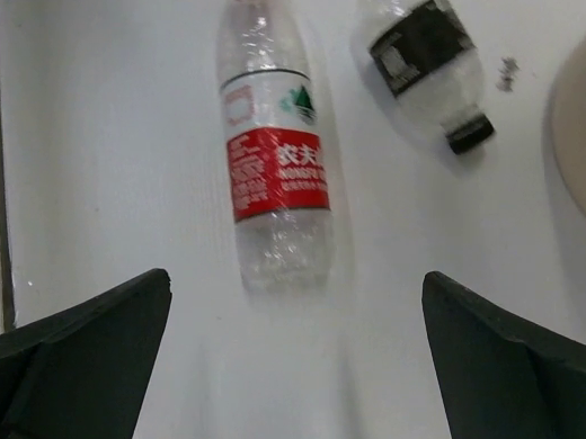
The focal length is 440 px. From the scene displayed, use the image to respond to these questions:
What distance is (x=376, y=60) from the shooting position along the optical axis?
31.4cm

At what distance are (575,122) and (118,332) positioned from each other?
315 mm

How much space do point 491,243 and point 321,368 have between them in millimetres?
155

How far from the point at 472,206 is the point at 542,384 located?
275 mm

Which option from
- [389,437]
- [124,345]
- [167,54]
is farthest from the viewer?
[167,54]

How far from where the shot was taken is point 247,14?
310mm

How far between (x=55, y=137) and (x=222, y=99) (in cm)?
13.2

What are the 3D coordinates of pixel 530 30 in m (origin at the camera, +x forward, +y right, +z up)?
(0.349, 0.192, 0.153)

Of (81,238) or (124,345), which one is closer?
(124,345)

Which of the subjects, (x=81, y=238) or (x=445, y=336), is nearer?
(x=445, y=336)

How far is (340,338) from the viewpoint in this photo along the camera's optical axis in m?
0.309

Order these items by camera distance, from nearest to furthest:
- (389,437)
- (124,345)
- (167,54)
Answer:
(124,345), (389,437), (167,54)

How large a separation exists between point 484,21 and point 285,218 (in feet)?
0.789

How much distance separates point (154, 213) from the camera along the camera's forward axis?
318 mm

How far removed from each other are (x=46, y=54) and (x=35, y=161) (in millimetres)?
82

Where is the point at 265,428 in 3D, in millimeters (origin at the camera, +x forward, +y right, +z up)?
(299, -19, -142)

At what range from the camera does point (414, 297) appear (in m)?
0.314

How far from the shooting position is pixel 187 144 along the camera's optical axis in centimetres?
32.6

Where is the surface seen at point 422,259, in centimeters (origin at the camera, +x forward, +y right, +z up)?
(31.9, 9.4, -2.9)

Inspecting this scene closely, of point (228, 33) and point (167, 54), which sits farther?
point (167, 54)

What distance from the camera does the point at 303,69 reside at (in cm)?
29.0

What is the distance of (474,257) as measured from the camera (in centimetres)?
32.0

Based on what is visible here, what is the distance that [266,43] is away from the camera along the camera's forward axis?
29.0 centimetres
